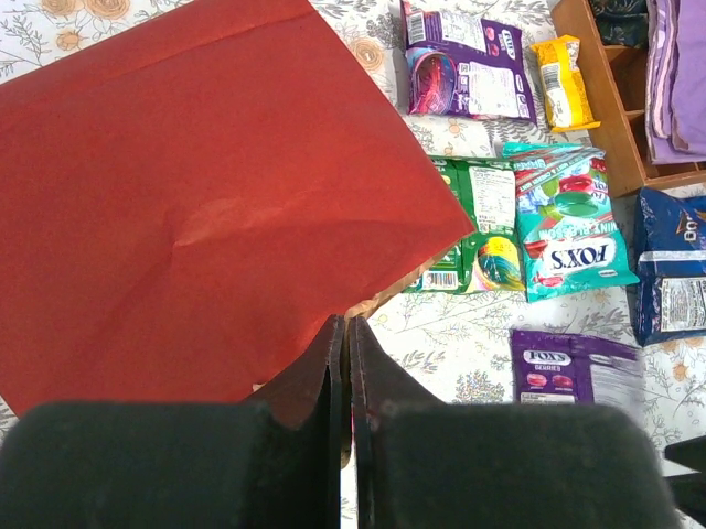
Query: depth of the surface at <85, 388>
Use cm. Roughly is fine. Return JSON.
Result: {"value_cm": 22}
Query: Looking at this photo, what's the depth of the surface at <510, 146> in cm? Roughly is fine. Return JSON.
Result: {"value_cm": 49}
Query: Say the depth of the surface at <674, 208>. Use cm. Roughly is fine. Return JSON.
Result: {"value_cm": 50}
